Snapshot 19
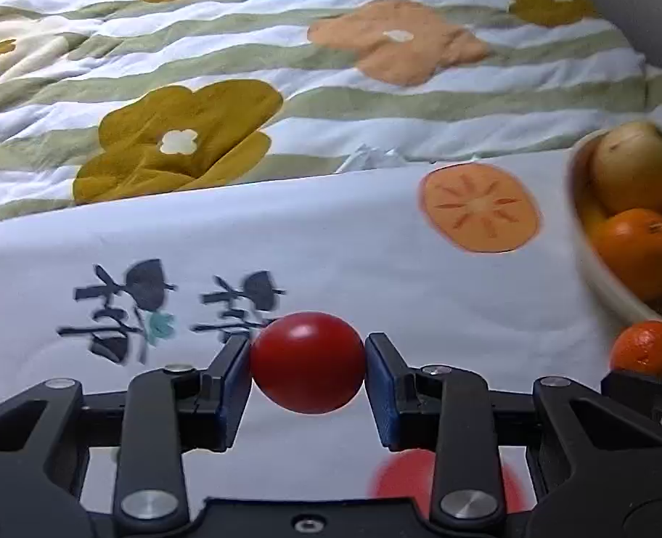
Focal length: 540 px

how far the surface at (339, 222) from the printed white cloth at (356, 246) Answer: 0.022 meters
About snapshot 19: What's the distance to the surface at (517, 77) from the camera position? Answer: 0.784 meters
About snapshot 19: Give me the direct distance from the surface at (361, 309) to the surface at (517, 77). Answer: 0.644 meters
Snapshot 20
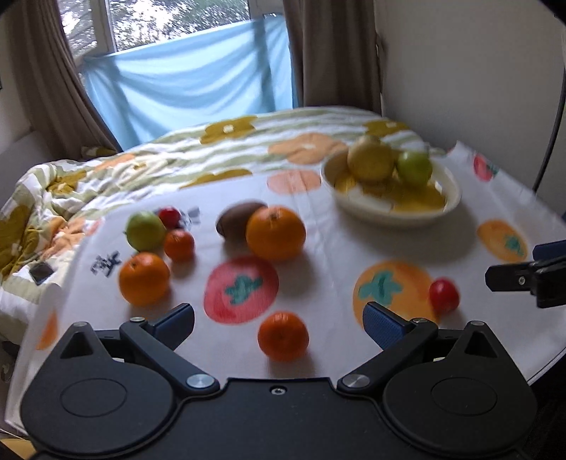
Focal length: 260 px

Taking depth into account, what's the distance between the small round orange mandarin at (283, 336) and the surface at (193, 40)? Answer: 1.675 meters
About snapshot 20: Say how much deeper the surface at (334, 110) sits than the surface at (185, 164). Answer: 0.224 meters
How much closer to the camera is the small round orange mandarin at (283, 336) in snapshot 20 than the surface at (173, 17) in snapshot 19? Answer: 0.684 meters
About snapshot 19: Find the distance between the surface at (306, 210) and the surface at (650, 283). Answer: 0.219 meters
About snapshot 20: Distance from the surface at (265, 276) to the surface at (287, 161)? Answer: 0.654 meters
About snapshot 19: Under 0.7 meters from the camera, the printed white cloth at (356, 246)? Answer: yes
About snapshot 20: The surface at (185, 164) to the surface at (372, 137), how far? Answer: 0.835 meters
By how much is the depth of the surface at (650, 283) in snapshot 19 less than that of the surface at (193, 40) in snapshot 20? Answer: 0.869 meters
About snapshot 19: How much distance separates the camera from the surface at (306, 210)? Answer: 0.347 meters
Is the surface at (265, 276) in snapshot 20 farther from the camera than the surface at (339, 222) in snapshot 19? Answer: no
